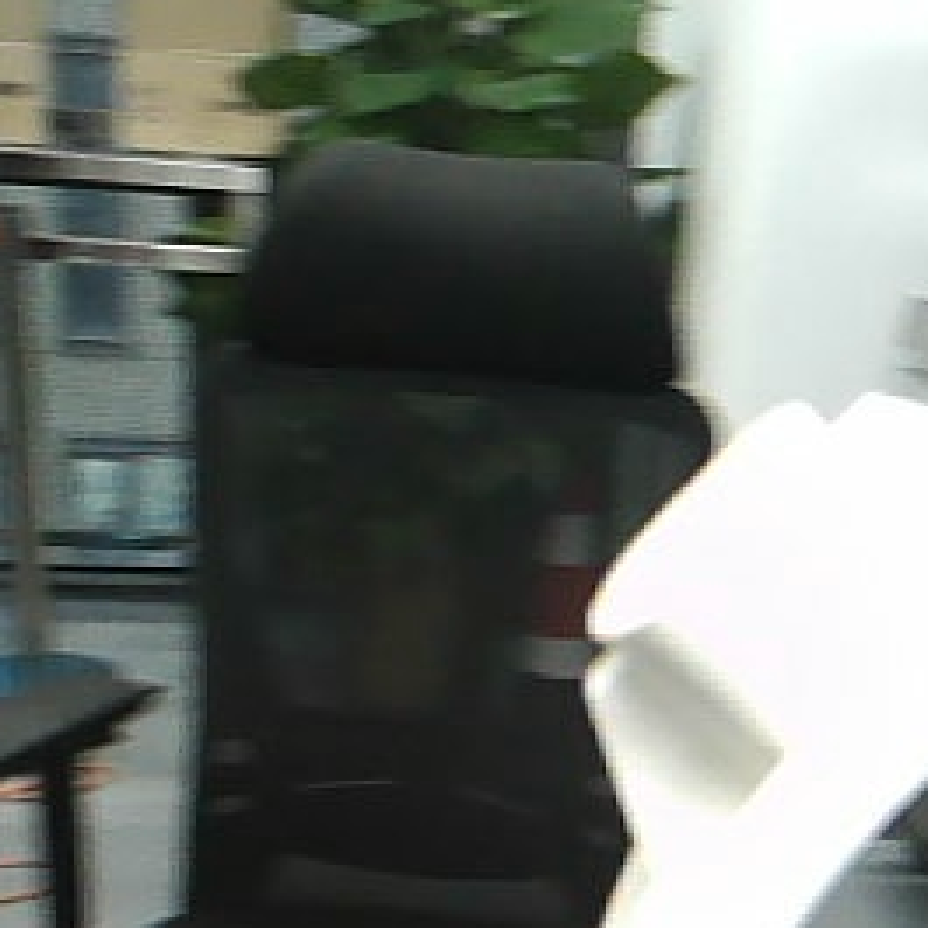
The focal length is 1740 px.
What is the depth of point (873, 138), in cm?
246.5
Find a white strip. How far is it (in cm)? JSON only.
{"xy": [863, 586], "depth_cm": 9.7}
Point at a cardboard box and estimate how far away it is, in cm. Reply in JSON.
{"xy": [183, 103], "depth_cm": 287.5}
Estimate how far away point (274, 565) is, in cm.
163.8
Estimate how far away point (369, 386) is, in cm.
161.7
